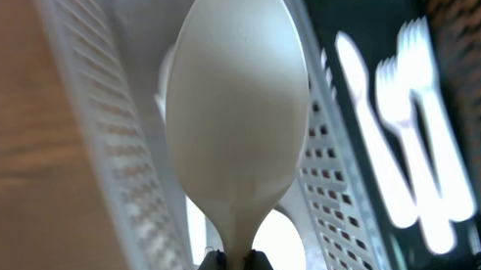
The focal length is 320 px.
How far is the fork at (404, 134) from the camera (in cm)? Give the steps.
Real size ≈ 15.9 cm
Opposite edges: (381, 62), (442, 253)
Size in pixels = √((442 - 381)² + (253 - 62)²) = 201 px
Depth = focal length × real size / size in pixels = 320 × 15.9 / 201 = 25.3 cm
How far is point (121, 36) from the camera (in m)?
0.244
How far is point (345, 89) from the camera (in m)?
0.161
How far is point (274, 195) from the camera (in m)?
0.075
